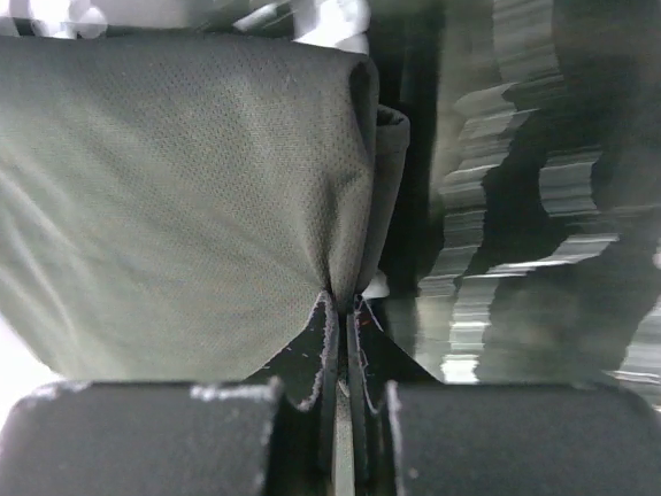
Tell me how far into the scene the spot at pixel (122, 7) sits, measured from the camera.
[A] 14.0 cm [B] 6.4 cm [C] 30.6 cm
[A] 14.0 cm
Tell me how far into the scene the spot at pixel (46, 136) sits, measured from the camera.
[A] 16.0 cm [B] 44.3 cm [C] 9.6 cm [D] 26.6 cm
[A] 16.0 cm
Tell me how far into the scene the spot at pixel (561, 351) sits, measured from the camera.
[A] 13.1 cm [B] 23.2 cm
[A] 13.1 cm
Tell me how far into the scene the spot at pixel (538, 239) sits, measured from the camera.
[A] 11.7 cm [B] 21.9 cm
[A] 11.7 cm
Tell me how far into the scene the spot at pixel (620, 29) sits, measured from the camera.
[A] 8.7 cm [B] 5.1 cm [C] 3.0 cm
[A] 8.7 cm
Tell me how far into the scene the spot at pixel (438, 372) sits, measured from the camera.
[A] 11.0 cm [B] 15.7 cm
[B] 15.7 cm
